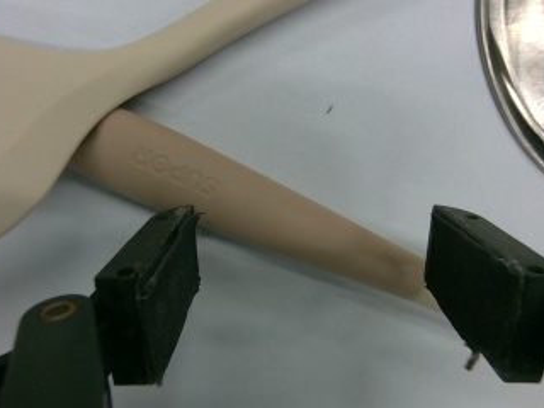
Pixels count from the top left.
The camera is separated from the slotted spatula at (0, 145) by 9.4 centimetres.
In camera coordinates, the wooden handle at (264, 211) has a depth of 10.3 centimetres.
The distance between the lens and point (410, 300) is 11.9 centimetres.
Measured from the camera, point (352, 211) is 12.0 centimetres away.
